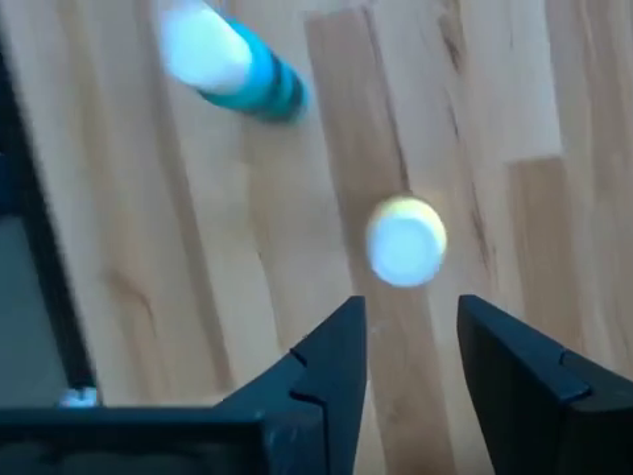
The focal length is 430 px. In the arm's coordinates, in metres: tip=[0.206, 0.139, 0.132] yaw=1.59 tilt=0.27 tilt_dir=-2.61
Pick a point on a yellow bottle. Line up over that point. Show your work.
Yellow bottle: pixel (408, 243)
Spot straight below the gripper: (425, 274)
Offset right in the picture ≈ -0.006 m
Offset up in the picture ≈ 0.011 m
Picture right, in the arm's axes = (cos(yaw), sin(yaw)) = (cos(1.59), sin(1.59)) = (-0.019, 1.000)
Picture up, in the arm's axes = (-sin(yaw), cos(yaw)) = (-1.000, -0.019)
Move = offset right × picture right + offset up × picture up = -0.006 × (-0.019, 1.000) + 0.011 × (-1.000, -0.019) = (-0.011, -0.006) m
Goal = tip + move = (0.206, 0.139) + (-0.011, -0.006) = (0.195, 0.133) m
Length of the move = √((-0.011)² + (-0.006)²) = 0.013 m
Lined up already (within 0.02 m)? 0.013 < 0.02, so yes
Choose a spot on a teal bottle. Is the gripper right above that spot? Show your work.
Teal bottle: pixel (234, 60)
Spot straight below the gripper: (425, 274)
Offset right in the picture ≈ -0.071 m
Offset up in the picture ≈ 0.076 m
Picture right, in the arm's axes = (cos(yaw), sin(yaw)) = (cos(1.59), sin(1.59)) = (-0.019, 1.000)
Picture up, in the arm's axes = (-sin(yaw), cos(yaw)) = (-1.000, -0.019)
Move = offset right × picture right + offset up × picture up = -0.071 × (-0.019, 1.000) + 0.076 × (-1.000, -0.019) = (-0.075, -0.072) m
Goal = tip + move = (0.206, 0.139) + (-0.075, -0.072) = (0.131, 0.067) m
Length of the move = √((-0.075)² + (-0.072)²) = 0.104 m
Lined up (within 0.02 m)? 0.104 ≥ 0.02, so no
